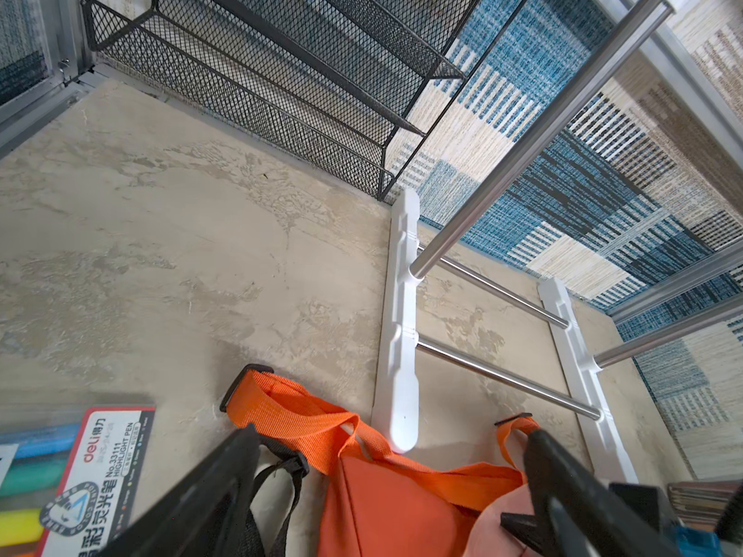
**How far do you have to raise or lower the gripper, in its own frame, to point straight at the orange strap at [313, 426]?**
121 mm down.

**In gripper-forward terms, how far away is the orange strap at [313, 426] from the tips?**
102 mm.

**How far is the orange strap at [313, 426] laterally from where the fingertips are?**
62 mm to the left.

